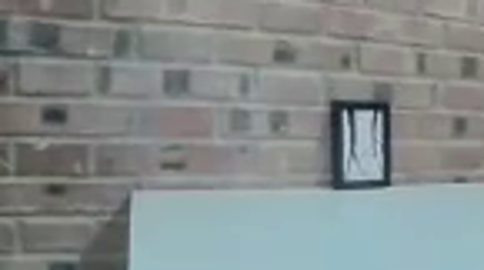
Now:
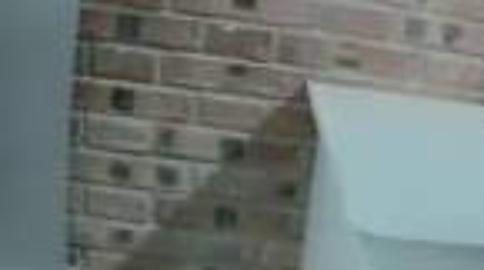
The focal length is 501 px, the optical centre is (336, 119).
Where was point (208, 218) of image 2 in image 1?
out of view
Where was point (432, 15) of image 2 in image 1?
[255, 104]
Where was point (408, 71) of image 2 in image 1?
[238, 165]
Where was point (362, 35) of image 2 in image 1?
[184, 134]
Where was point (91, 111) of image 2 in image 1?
out of view
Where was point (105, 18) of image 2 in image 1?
out of view
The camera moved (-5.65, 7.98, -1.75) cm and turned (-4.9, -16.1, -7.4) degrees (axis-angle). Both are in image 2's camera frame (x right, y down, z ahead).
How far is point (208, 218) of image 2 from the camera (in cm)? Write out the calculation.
In image 1: out of view, so can't triangulate
Depth by eye ≈ 84.1 cm
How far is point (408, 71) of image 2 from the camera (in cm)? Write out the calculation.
In image 1: (238, 165)
Lens distortion: small
With the camera's turn undone = (238, 165) rotated by (4.9, 16.1, 7.4) degrees = (378, 118)
Disparity in y = 118 - 71 = 47 px
Pixels from centre = 118 - 119 = -1 px
Depth = (focal length × move down - pixels from centre × move ahead) / disparity = (501 × 7.98 - (-1) × (-1.75)) / 47 = (3997.98 - 1.75) / 47 = 3996.23 / 47 = 85.0 cm
